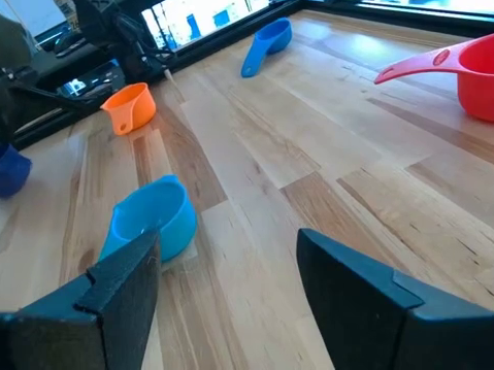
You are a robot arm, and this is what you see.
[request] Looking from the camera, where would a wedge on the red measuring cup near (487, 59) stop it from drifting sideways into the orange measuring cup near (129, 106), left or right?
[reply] Left
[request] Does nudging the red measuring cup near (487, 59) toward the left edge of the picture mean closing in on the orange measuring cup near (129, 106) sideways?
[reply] Yes
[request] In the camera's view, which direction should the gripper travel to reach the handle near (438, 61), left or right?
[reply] Right
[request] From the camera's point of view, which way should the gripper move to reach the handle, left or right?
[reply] Right
